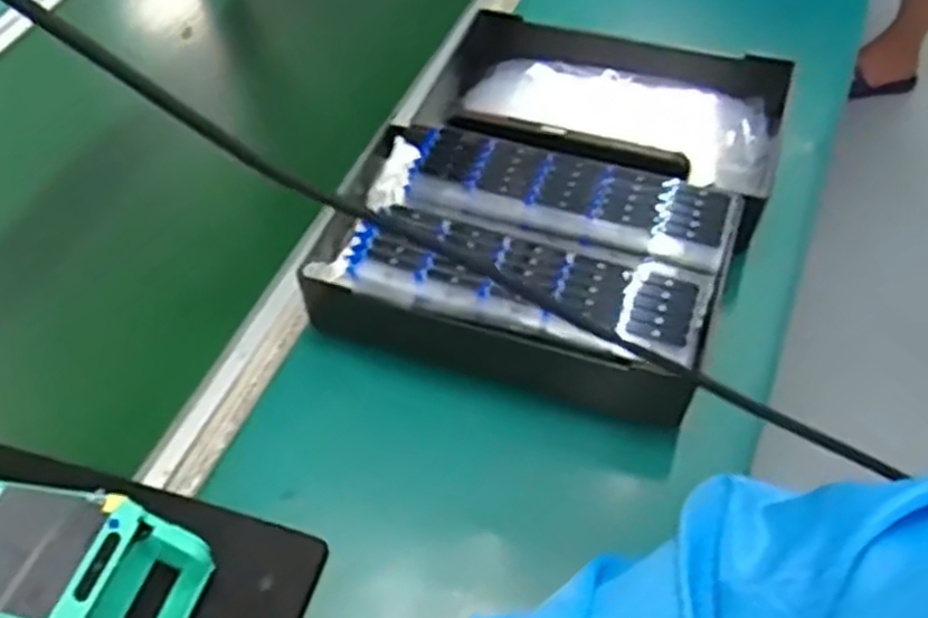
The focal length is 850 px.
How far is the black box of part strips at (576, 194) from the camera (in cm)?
59.9
